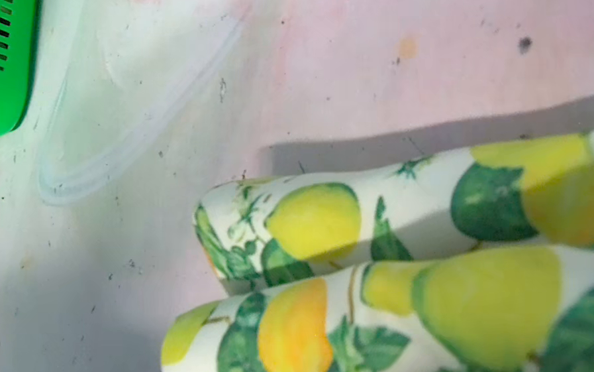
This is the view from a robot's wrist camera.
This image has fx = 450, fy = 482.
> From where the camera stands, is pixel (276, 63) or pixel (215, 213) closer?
pixel (215, 213)
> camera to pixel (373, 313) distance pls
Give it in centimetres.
7.9
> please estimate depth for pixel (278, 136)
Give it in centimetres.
15.4
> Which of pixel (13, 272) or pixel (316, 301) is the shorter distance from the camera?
pixel (316, 301)
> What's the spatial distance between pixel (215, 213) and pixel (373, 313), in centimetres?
5.7
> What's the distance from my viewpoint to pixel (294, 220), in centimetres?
10.7
